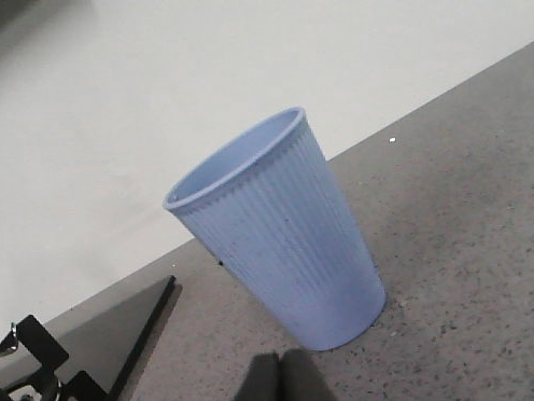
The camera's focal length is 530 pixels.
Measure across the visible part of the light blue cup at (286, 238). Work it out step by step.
Physical size ≈ 12.5 cm
Edges: (224, 144), (353, 338)
Size in pixels = sqrt((353 - 224)^2 + (338 - 144)^2) = 233 px
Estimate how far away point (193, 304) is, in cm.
43.8
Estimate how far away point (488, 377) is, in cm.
19.8
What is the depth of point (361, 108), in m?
0.540
